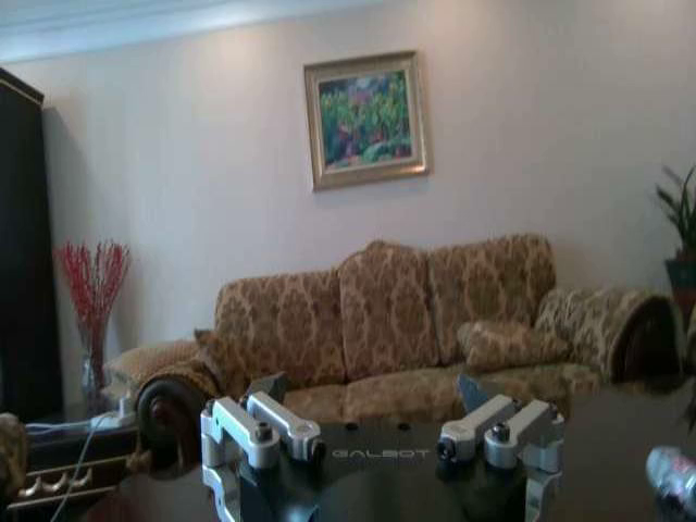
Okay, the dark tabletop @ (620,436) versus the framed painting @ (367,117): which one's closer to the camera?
dark tabletop
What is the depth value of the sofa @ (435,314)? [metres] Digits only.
2.02
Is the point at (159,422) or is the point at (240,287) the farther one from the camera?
point at (240,287)
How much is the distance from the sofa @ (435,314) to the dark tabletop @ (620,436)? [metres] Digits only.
1.26
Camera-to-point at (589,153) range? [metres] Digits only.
2.35
